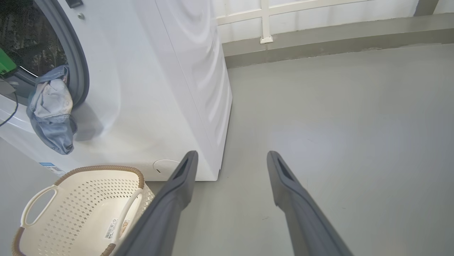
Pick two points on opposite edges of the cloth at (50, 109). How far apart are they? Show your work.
Actual size ≈ 14.7 cm
Edges: (45, 74), (56, 151)
Apparent size = √((56 - 45)² + (151 - 74)²) = 78 px
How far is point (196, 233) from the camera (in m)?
0.388
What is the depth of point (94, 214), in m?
0.480
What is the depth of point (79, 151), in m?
0.426
